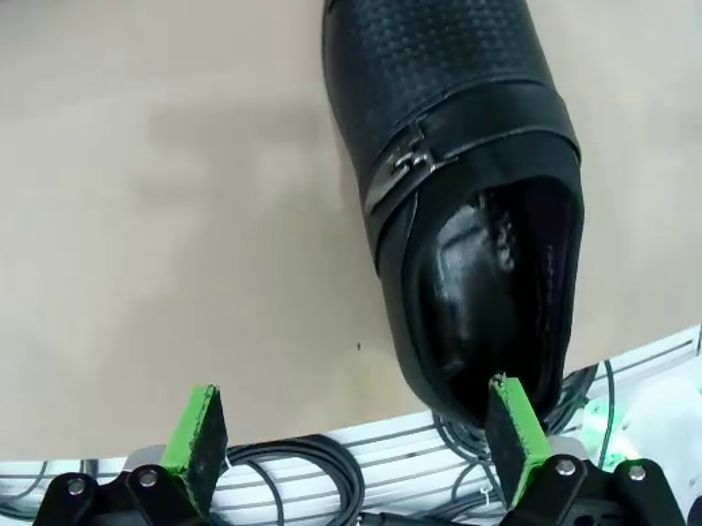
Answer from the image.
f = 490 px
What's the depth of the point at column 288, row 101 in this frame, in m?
Depth: 0.224 m.
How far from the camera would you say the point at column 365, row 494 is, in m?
It's 0.471 m away.
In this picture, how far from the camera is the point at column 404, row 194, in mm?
Roughly 170 mm from the viewpoint.
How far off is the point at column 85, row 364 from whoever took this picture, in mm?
Depth: 244 mm.
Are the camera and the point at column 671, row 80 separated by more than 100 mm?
Yes.
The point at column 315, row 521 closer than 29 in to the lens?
Yes.
